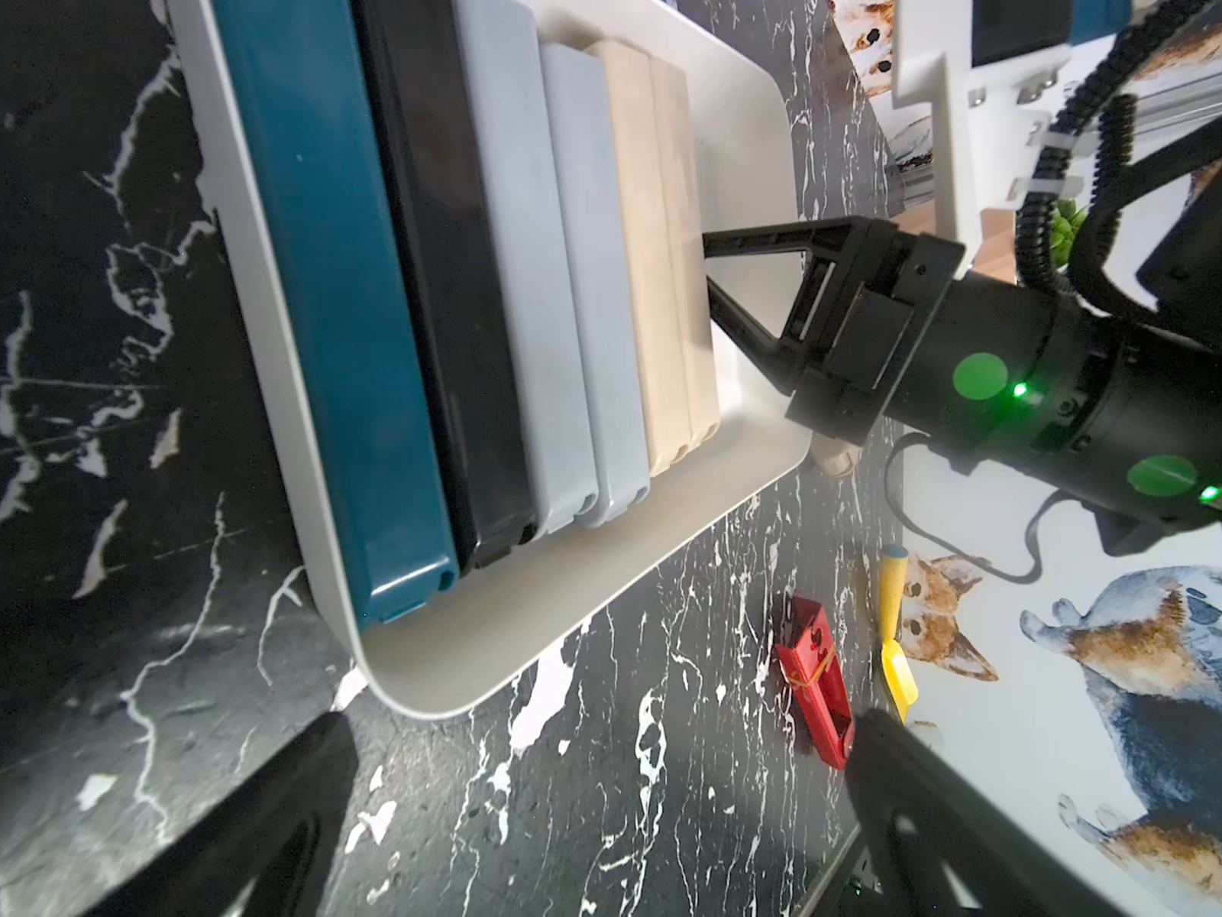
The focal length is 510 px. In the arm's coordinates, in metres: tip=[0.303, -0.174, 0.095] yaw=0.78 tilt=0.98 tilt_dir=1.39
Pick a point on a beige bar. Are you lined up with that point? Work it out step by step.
Beige bar: pixel (628, 65)
Spot straight below the gripper: (474, 680)
Gap right in the picture ≈ 0.058 m
Gap up in the picture ≈ 0.170 m
Picture right, in the arm's axes = (cos(yaw), sin(yaw)) = (cos(0.78), sin(0.78)) = (0.711, 0.703)
Picture up, in the arm's axes = (-sin(yaw), cos(yaw)) = (-0.703, 0.711)
Move = gap right * picture right + gap up * picture up = 0.058 * (0.711, 0.703) + 0.170 * (-0.703, 0.711) = (-0.078, 0.162) m
Target = tip + move = (0.303, -0.174) + (-0.078, 0.162) = (0.225, -0.012) m
Length of the move = sqrt((-0.078)^2 + 0.162^2) = 0.180 m
Lined up (within 0.02 m)? 0.180 >= 0.02, so no
